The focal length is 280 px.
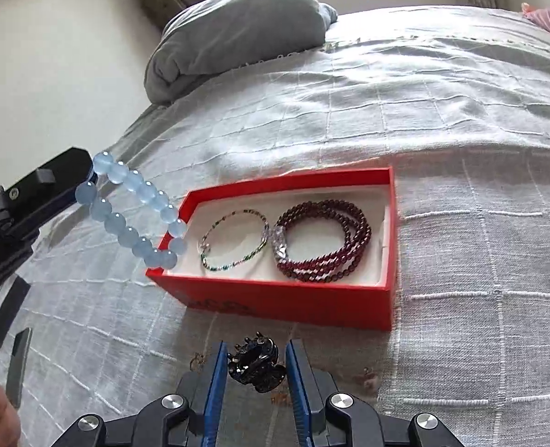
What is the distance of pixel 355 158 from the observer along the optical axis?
268mm

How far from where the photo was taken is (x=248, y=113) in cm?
48.2

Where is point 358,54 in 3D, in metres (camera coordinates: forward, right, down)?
(0.517, 0.179, -0.372)

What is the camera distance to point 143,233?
360mm

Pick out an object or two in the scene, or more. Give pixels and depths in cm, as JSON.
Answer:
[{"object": "bedspread", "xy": [485, 181], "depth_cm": 20.0}]

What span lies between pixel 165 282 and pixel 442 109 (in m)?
0.356

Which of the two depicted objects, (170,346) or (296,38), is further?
(296,38)

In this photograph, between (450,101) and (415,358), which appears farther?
(450,101)

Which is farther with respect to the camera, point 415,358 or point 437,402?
point 415,358

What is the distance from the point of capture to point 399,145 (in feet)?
0.817

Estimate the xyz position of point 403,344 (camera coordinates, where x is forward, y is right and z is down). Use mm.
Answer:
(150, 80, 70)

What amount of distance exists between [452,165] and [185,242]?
0.251 meters

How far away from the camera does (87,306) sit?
0.319 m

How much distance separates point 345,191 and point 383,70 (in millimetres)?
369

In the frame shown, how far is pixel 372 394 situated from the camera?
138 mm

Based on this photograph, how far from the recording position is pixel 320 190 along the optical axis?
0.207 meters

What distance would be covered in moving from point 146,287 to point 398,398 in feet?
0.870

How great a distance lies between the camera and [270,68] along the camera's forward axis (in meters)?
0.637
